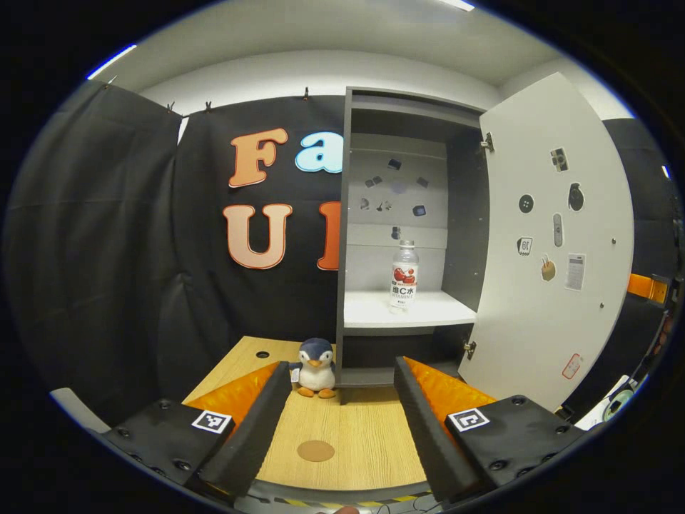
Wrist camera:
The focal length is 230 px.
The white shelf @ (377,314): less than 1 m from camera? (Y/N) Y
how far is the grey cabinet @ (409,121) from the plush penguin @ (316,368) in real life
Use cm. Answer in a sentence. The 3D distance between the plush penguin @ (316,368) and the grey cabinet @ (409,121) comes to 88.8 cm.
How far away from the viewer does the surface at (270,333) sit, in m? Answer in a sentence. The distance from the camera to the surface at (270,333) is 1.023 m.
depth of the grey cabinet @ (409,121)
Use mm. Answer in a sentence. The grey cabinet @ (409,121) has a depth from the camera of 537 mm.
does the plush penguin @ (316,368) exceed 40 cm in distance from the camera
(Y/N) Y
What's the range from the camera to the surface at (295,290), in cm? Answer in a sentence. Relative to the camera, the surface at (295,290) sits at a depth of 98.8 cm.
